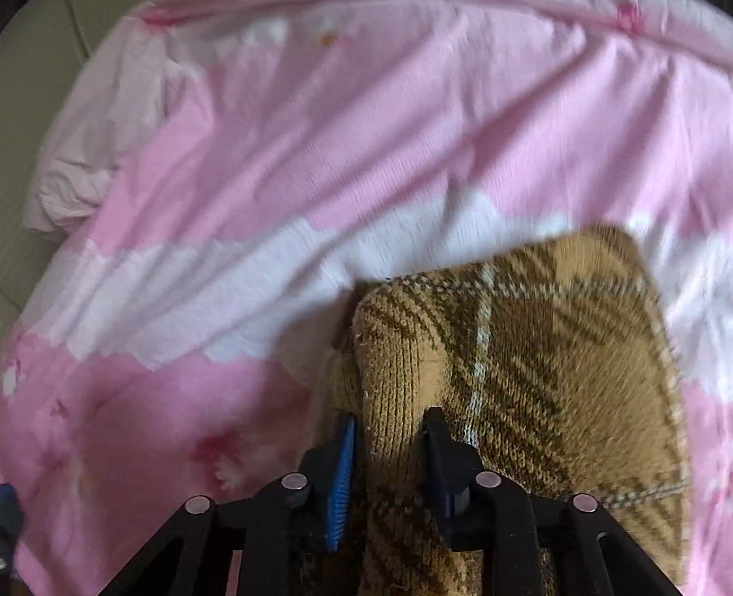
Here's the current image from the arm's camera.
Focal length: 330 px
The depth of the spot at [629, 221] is 17 centimeters.
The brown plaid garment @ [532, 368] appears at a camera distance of 13 centimeters.
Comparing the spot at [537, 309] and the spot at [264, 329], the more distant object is the spot at [264, 329].
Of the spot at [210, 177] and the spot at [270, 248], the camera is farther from the spot at [210, 177].
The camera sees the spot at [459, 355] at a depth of 14 centimeters.
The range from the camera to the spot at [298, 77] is 28 centimeters.
